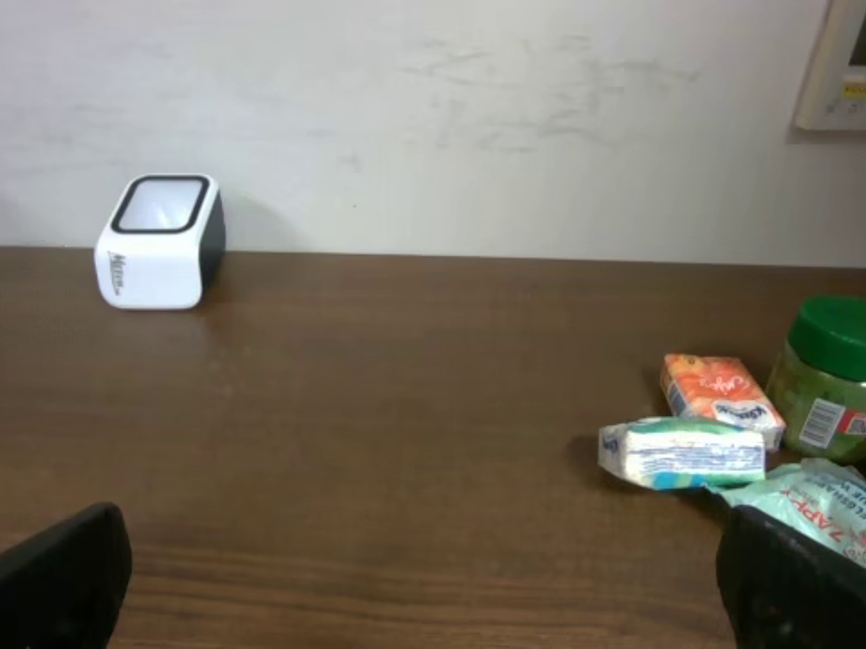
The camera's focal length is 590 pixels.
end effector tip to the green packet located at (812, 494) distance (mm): 276
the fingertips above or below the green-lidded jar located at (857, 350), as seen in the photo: below
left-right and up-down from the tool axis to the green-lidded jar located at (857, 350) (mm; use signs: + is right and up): [238, -73]
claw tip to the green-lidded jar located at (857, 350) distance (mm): 325
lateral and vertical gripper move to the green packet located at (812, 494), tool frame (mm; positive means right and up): [193, -124]
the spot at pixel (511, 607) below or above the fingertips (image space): below
